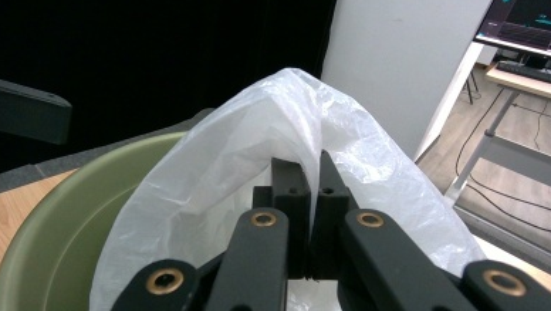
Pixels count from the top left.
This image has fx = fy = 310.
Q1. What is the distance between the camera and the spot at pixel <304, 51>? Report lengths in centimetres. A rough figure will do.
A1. The depth is 167 cm.

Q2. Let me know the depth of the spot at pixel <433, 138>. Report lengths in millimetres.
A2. Depth: 2222 mm.

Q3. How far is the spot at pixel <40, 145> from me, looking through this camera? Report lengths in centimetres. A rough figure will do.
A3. Its depth is about 117 cm.

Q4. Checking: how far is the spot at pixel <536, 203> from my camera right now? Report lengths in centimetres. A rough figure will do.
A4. Its depth is about 189 cm.

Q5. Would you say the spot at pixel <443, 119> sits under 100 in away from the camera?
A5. yes

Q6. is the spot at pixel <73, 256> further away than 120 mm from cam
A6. yes

